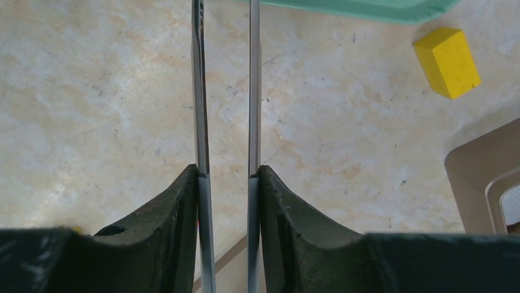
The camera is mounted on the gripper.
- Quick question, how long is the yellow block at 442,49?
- Around 5.5 centimeters
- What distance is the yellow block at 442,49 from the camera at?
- Around 22.3 centimeters
